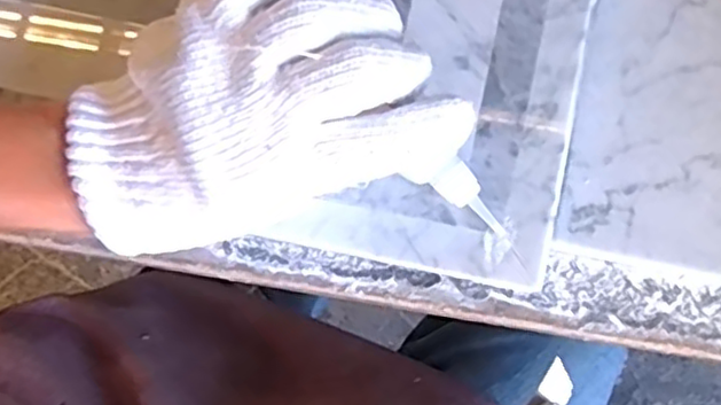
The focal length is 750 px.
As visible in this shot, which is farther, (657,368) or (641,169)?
(657,368)

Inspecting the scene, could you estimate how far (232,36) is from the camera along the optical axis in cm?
26.5

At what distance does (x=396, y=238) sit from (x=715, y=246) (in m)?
0.143

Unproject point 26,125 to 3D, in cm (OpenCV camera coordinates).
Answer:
(-12.0, -2.7, 28.8)

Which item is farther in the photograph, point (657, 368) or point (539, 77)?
point (657, 368)

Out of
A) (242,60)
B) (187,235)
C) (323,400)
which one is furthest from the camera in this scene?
(323,400)

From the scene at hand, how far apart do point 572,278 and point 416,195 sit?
0.082m

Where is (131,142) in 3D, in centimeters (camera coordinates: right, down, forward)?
(-8.2, -2.1, 28.3)

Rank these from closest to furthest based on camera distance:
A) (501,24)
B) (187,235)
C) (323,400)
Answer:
(187,235) < (501,24) < (323,400)

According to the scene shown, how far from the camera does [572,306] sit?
0.331 m

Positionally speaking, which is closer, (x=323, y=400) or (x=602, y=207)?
(x=602, y=207)

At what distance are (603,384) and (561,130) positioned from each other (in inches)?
8.40

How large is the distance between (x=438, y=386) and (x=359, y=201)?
0.171 metres

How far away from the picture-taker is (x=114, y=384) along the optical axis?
1.540 ft

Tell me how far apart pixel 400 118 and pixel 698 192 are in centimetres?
14.9

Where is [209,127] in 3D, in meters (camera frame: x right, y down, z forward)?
(-0.050, -0.025, 0.261)

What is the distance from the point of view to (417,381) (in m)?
0.449

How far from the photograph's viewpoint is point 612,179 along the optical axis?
328 mm

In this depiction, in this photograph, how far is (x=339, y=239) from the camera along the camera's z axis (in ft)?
1.059

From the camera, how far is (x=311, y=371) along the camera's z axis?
47.9 cm

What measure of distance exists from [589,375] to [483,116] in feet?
0.694

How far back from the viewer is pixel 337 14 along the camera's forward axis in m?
0.261

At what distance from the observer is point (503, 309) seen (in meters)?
0.335
